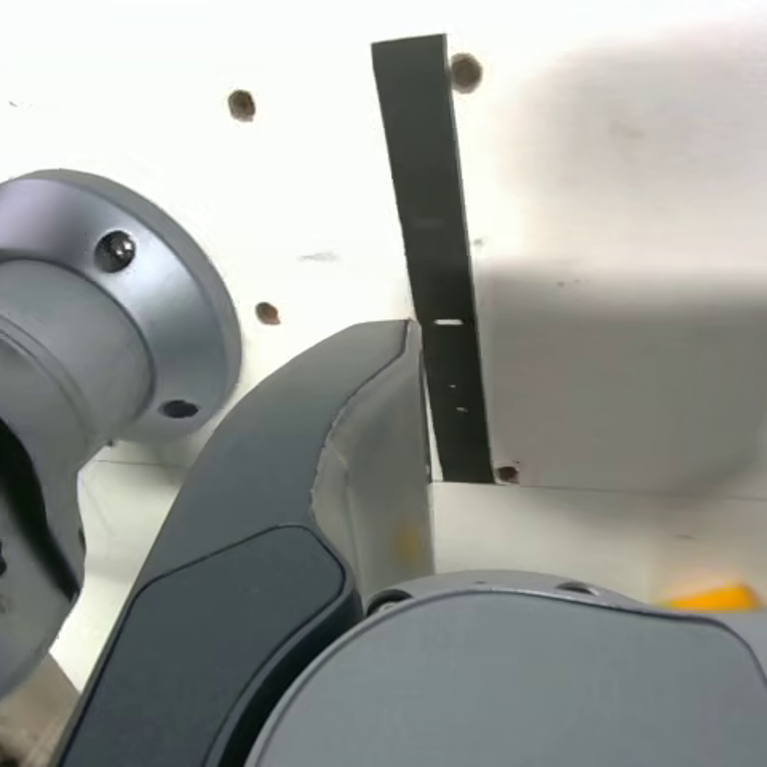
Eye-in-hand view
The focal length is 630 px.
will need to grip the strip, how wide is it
0.02 m.
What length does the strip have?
0.15 m.
